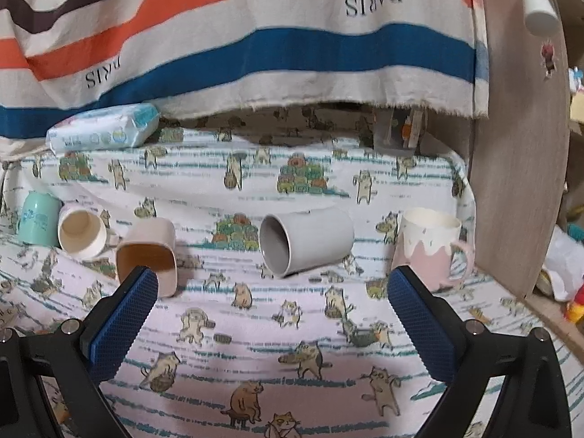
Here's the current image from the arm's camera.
The true width of the white mug @ (294, 242) is 0.07 m.
Between the striped blanket @ (199, 0) and the beige square cup @ (149, 242), the one that lies farther from the camera is the striped blanket.
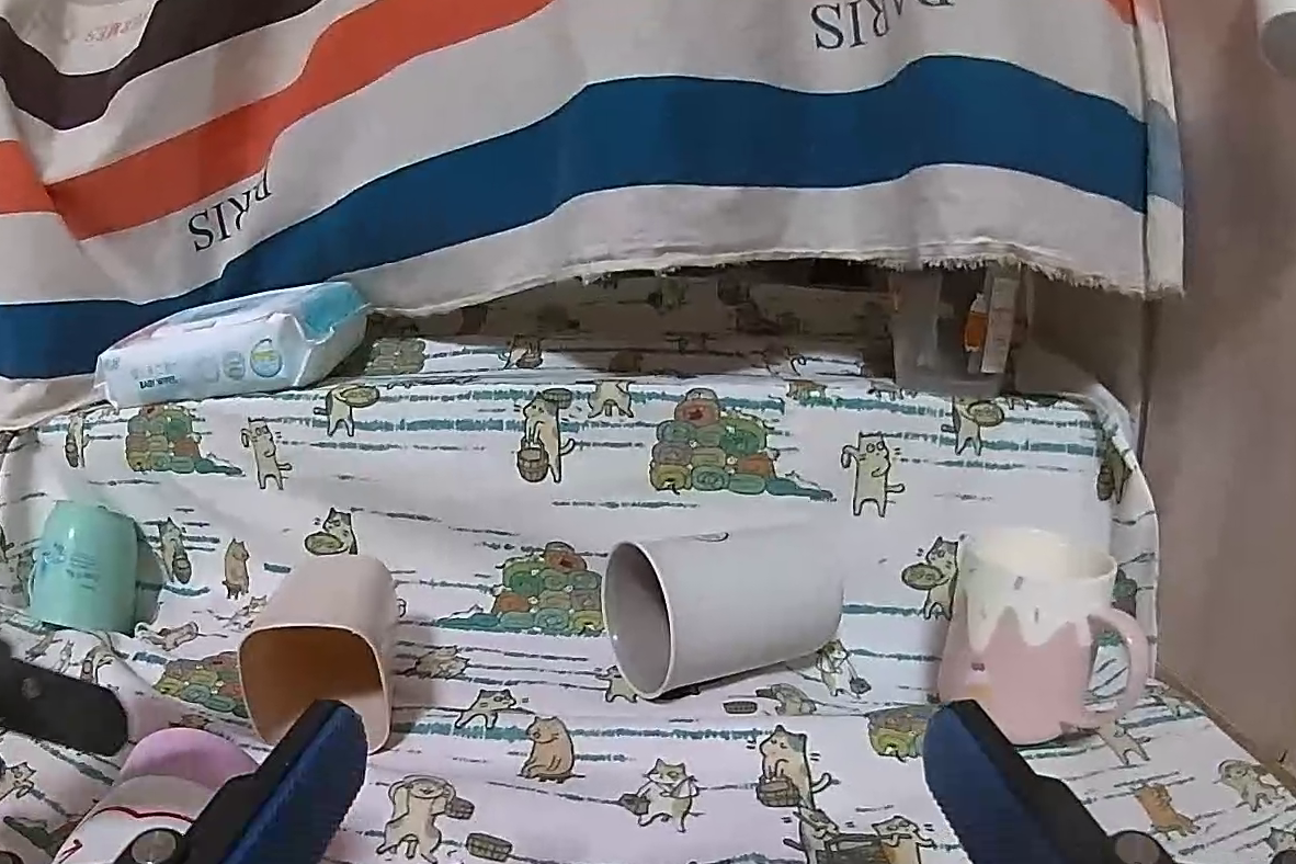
The true width of the white paper cup @ (715, 603) is 0.07 m.
Between the white paper cup @ (715, 603) and the pink-and-white mug @ (1032, 609), the one that lies farther from the camera is the white paper cup.
